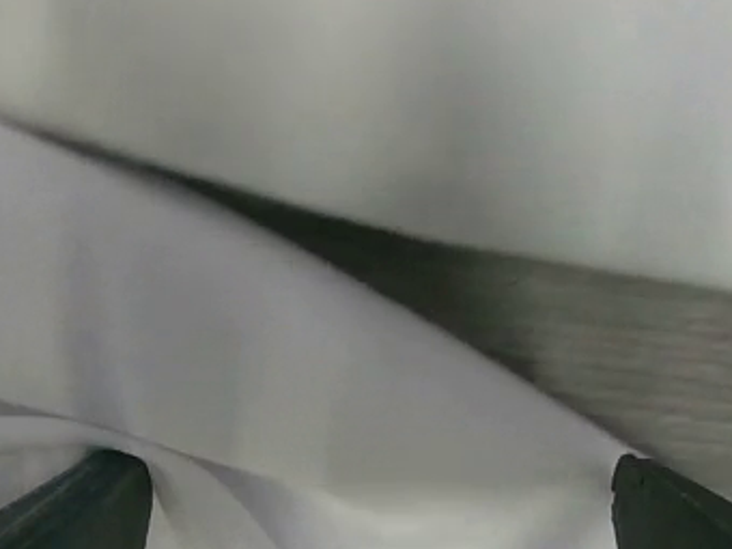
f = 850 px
Q1. Please report the distance between the lens and the surface at (x=156, y=201). (in inches)
A1. ~5.3 inches

Q2. Let me know the depth of the surface at (x=524, y=54). (in inches)
A2. ~5.0 inches

Q3. Now determine: the surface at (x=702, y=339) or the surface at (x=364, y=526), which is farther from the camera?
A3. The surface at (x=702, y=339)

